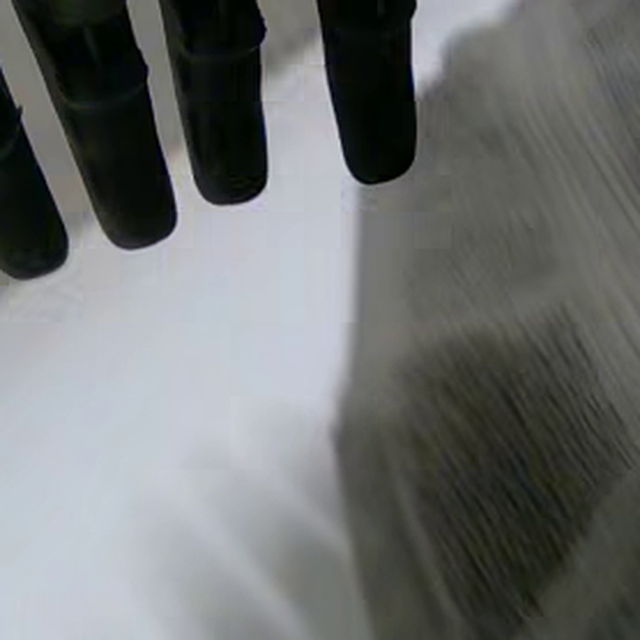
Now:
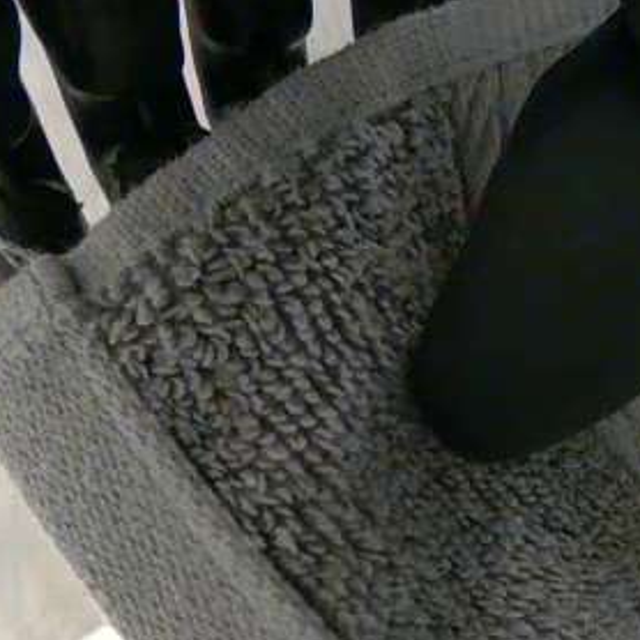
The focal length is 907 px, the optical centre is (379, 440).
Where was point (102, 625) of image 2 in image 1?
out of view
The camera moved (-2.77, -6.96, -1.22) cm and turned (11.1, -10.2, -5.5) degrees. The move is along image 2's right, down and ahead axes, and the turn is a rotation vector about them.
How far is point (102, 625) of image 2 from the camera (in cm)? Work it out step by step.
Match in image 1: out of view, so can't triangulate
Depth ≈ 65.1 cm
